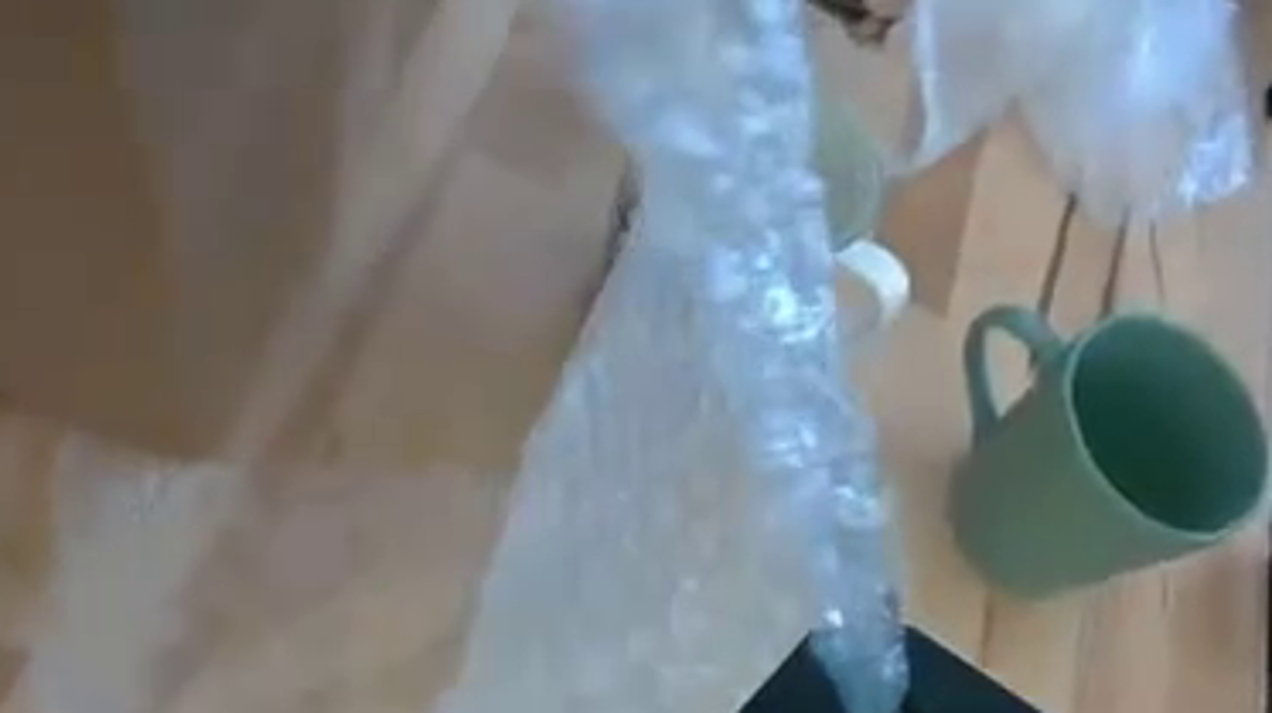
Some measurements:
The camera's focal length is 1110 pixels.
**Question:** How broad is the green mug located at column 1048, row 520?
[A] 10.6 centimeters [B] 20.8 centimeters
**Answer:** A

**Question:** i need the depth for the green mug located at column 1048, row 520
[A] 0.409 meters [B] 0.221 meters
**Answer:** A

